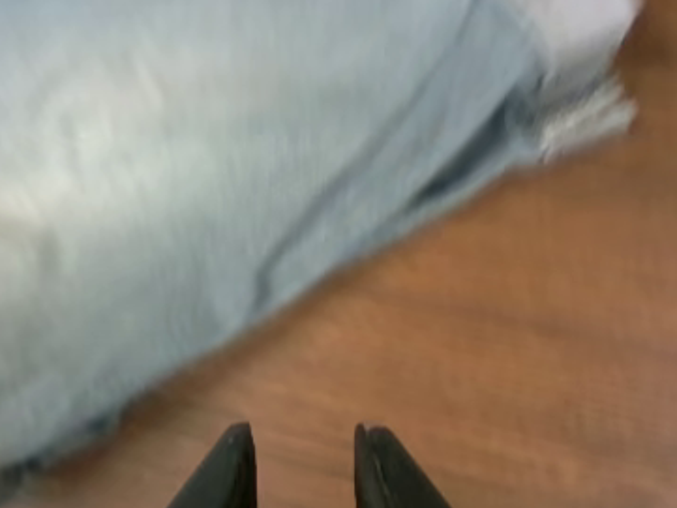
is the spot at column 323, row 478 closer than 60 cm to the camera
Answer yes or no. Yes.
